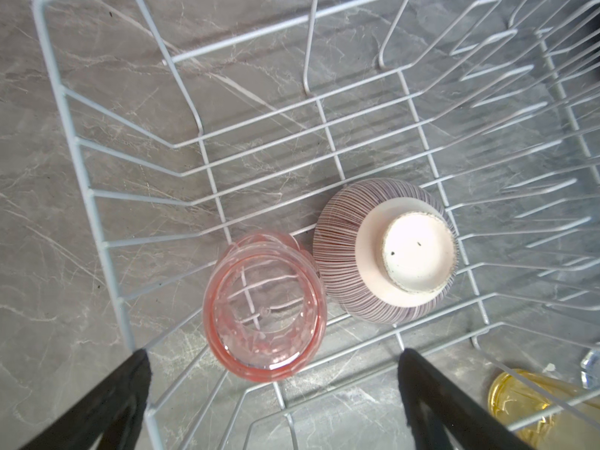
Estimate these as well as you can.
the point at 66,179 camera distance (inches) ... 8.5
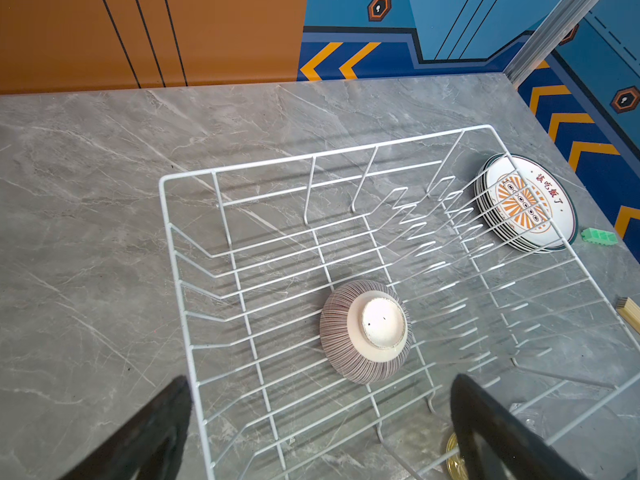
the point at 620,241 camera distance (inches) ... 21.0
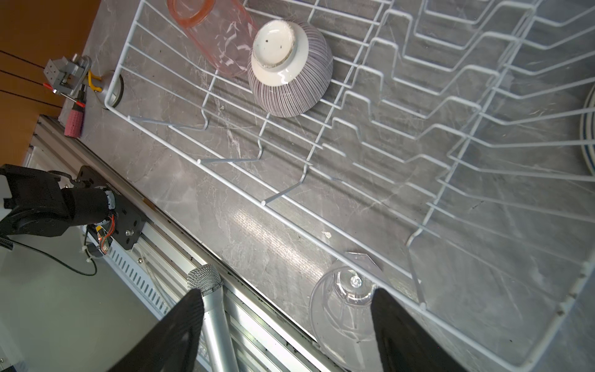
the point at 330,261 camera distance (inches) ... 10.9
